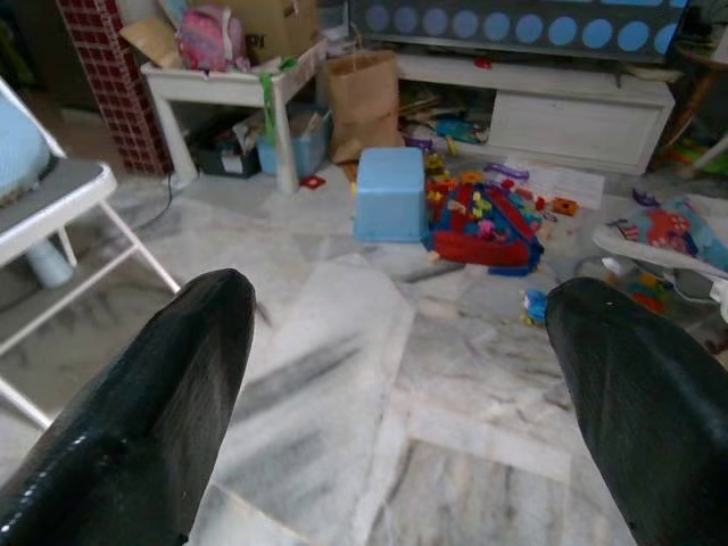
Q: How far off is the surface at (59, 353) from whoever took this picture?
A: It's 107 centimetres away.
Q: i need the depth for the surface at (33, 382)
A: Depth: 101 centimetres.
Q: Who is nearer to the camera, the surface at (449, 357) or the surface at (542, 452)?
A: The surface at (542, 452) is closer.
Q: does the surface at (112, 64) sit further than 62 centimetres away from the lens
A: yes
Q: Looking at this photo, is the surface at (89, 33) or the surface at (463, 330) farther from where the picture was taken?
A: The surface at (89, 33) sits farther back.
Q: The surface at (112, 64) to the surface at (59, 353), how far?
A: Just about 94 centimetres.
